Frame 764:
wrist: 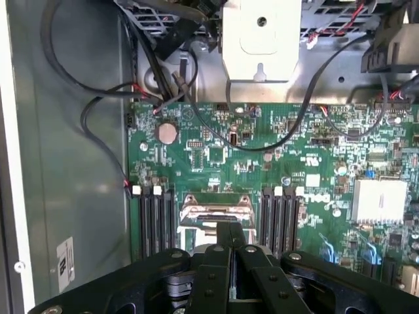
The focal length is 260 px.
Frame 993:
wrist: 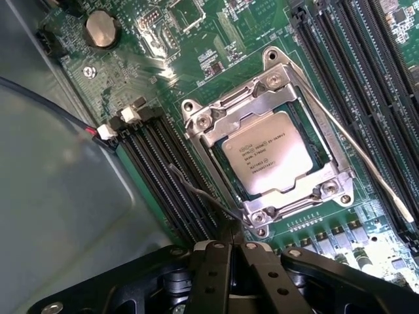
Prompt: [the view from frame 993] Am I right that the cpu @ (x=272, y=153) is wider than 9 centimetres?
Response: no

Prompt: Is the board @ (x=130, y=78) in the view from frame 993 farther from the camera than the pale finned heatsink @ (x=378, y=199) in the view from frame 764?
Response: no

